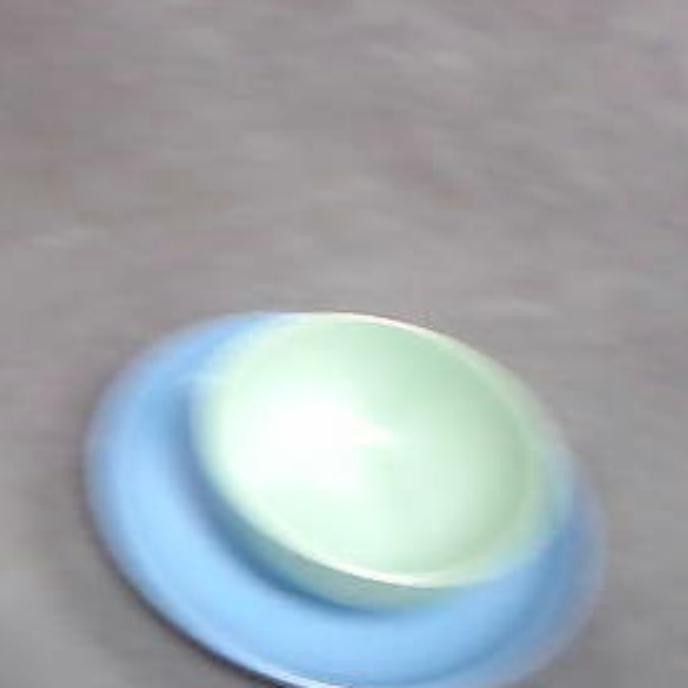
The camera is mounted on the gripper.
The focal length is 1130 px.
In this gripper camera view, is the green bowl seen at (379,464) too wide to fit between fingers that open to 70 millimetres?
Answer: yes
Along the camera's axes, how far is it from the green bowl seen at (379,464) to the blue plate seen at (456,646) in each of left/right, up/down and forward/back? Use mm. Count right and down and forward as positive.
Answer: (22, 72, -51)
